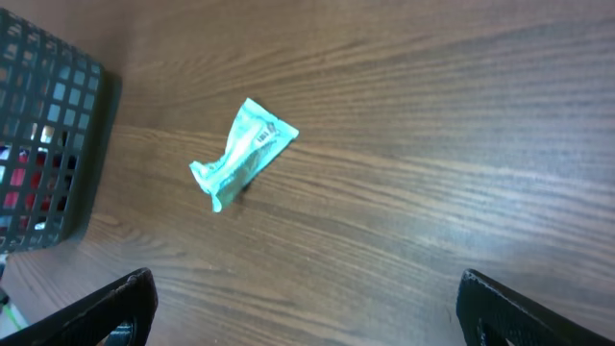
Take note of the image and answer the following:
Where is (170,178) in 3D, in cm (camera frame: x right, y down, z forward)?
(-20.1, 1.0, 46.7)

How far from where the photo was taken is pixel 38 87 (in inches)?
18.83

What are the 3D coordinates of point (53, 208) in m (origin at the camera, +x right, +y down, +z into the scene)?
(-0.422, 0.061, 0.518)

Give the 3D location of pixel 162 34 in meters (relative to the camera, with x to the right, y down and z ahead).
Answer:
(-0.255, -0.248, 0.558)

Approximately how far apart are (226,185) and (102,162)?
14.78 inches

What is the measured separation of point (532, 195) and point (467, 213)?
4.6 centimetres

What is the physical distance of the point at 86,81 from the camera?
536mm

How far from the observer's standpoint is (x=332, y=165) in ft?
1.065

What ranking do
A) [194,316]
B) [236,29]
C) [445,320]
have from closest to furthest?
[445,320] → [194,316] → [236,29]

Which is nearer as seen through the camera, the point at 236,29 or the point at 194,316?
the point at 194,316

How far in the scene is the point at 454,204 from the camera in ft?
0.843

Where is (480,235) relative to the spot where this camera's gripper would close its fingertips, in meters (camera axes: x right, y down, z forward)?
(0.138, 0.016, 0.148)

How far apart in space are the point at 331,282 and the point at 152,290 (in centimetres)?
23.1

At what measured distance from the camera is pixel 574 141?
222 mm

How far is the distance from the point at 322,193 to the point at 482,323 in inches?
9.68

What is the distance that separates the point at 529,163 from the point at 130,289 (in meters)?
0.267

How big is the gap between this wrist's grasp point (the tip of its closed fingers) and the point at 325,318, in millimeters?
231

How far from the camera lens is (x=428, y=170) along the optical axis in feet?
0.894

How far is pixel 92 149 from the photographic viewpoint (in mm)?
565

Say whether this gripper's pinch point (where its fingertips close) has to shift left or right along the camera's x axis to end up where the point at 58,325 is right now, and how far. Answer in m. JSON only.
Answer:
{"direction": "left", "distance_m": 0.048}

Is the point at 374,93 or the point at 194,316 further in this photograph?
the point at 194,316

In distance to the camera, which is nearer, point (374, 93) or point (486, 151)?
point (486, 151)

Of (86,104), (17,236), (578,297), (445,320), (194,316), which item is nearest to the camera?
(578,297)

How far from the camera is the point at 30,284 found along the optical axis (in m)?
0.670

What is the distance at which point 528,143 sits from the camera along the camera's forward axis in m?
0.237

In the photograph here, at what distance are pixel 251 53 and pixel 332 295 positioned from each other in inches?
12.62

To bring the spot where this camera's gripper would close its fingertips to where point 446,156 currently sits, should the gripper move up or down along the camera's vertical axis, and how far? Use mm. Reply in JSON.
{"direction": "up", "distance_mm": 48}
